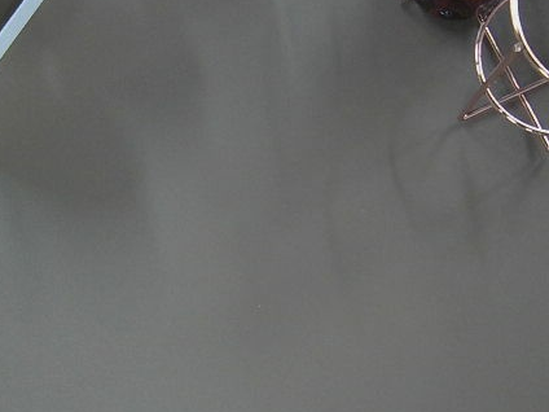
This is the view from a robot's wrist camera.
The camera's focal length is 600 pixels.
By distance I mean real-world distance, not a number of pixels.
The Euclidean distance from pixel [259, 31] to pixel [430, 319] measures 0.212 meters.
The depth of pixel [430, 319] is 0.362 meters.
distance from pixel [26, 292] to pixel [290, 279] is roughly 0.163 meters
In this image, the depth of pixel [49, 35] is roughly 0.402 meters.
From the lens, pixel [297, 241] is about 0.374 meters away.
Pixel [297, 241] and pixel [49, 35] are 0.209 meters apart.
